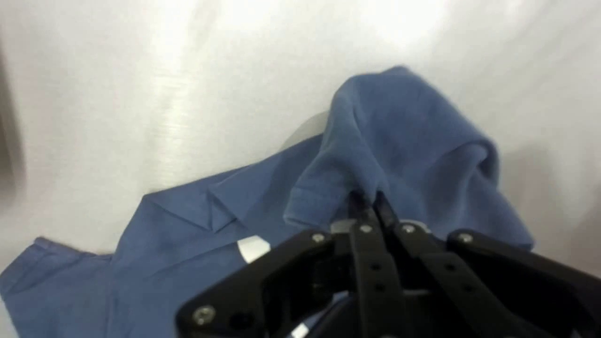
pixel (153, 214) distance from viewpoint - 12 inches.
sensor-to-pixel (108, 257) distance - 12 inches.
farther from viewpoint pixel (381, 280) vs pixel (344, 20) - Pixel (344, 20).
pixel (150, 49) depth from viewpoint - 11 inches.
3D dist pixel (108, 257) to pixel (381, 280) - 12 inches.
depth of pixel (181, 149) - 12 inches.
